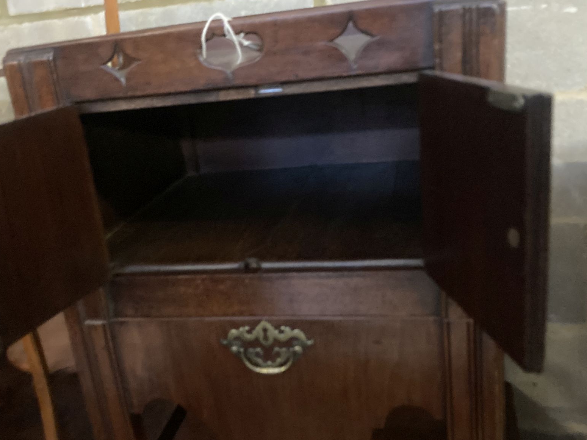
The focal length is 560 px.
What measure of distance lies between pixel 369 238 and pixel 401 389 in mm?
198

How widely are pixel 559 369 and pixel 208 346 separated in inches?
29.7

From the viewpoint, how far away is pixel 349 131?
1.11 meters

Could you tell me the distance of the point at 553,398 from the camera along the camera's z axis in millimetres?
1157

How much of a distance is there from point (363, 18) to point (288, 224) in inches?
13.4

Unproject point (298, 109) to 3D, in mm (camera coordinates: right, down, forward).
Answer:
(10, -220, 1104)

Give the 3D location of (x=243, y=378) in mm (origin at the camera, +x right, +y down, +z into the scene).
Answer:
(-69, 216, 771)

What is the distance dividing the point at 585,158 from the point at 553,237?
16cm

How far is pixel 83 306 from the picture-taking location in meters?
0.77

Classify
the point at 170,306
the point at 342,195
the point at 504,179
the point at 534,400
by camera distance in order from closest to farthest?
the point at 504,179, the point at 170,306, the point at 342,195, the point at 534,400

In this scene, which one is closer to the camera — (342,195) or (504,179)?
(504,179)

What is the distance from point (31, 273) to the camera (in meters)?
0.63

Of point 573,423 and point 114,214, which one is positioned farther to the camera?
point 573,423

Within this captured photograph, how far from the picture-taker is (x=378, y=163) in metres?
1.11

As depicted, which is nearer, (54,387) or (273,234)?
(273,234)

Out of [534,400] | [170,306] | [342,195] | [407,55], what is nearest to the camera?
[407,55]

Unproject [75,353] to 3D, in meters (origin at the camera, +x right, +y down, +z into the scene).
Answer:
(-0.31, 0.19, 0.81)

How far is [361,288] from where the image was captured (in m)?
0.70

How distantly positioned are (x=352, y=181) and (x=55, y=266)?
544 millimetres

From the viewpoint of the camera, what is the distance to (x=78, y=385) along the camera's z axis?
119cm

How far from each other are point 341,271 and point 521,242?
28 centimetres

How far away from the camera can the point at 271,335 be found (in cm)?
74

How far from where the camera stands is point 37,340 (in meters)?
0.94
